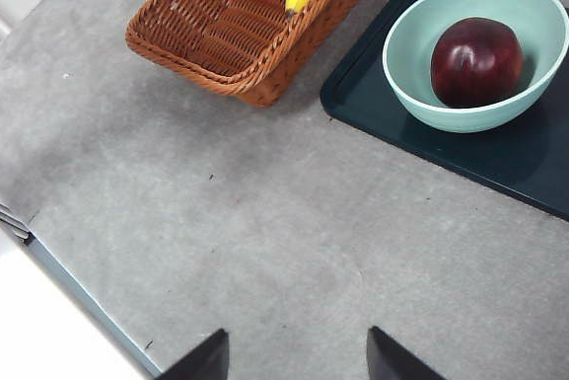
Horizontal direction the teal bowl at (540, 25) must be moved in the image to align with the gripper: left.
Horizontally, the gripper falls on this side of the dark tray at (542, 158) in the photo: left
